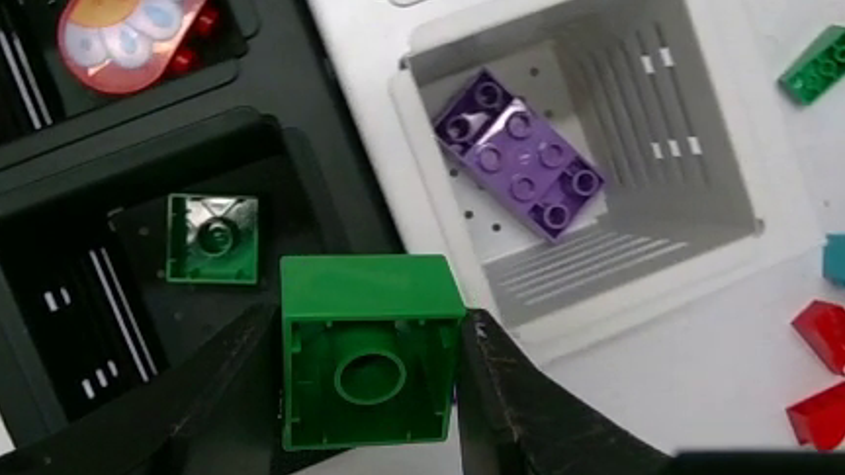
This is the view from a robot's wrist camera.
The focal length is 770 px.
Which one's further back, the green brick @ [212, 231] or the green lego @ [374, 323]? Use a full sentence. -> In terms of distance to the camera, between the green brick @ [212, 231] and the green lego @ [374, 323] the larger belongs to the green brick.
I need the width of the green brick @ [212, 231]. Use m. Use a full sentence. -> The span of the green brick @ [212, 231] from edge to edge is 0.032 metres.
